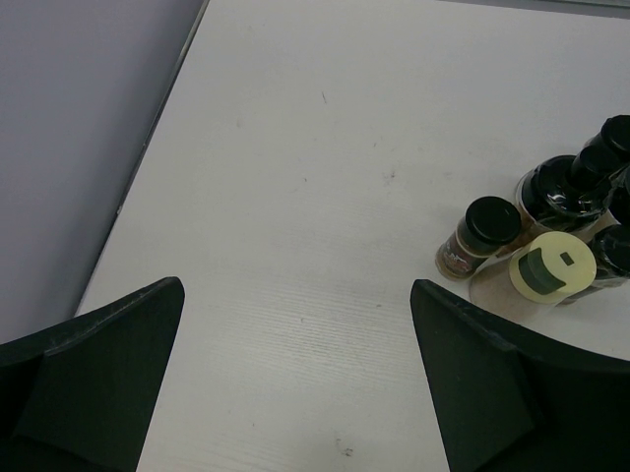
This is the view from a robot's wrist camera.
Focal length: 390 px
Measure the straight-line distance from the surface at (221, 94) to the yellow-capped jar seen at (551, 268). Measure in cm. 40.4 centimetres
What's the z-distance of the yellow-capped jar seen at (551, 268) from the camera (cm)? 26.5 centimetres
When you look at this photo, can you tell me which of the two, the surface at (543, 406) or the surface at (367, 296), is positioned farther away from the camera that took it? the surface at (367, 296)
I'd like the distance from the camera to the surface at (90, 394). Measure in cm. 8.5 centimetres
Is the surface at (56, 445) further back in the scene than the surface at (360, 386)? no
